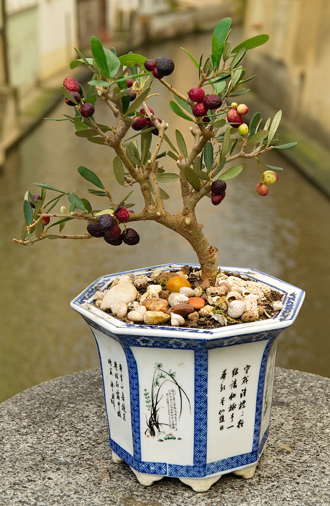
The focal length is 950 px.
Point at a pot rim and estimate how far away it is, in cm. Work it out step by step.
Location: (192, 334)
Edge pixels: (72, 307), (299, 307)
Size in pixels = 299 - 72 = 227 px
Actual size ~ 19.4 cm
Distance from the camera = focal length * actual size / size in pixels = 950 * 19.4 / 227 = 81.2 cm
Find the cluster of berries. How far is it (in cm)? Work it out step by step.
Location: (114, 228)
Edge pixels: (88, 223), (139, 235)
Size in pixels = sqrt((139 - 88)**2 + (235 - 223)**2) = 52 px
Actual size ~ 4.5 cm
Distance from the camera = focal length * actual size / size in pixels = 950 * 4.5 / 52 = 82.2 cm
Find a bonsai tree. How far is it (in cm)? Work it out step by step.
Location: (157, 145)
Edge pixels: (23, 244), (266, 40)
Size in pixels = sqrt((266 - 23)**2 + (244 - 40)**2) = 317 px
Actual size ~ 27.6 cm
Distance from the camera = focal length * actual size / size in pixels = 950 * 27.6 / 317 = 82.7 cm
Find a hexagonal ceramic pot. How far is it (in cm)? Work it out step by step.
Location: (188, 389)
Edge pixels: (105, 398), (272, 379)
Size in pixels = sqrt((272 - 105)**2 + (398 - 379)**2) = 168 px
Actual size ~ 14.3 cm
Distance from the camera = focal length * actual size / size in pixels = 950 * 14.3 / 168 = 80.9 cm
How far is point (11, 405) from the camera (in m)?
0.962
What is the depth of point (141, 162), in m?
0.848
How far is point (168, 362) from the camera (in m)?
0.794
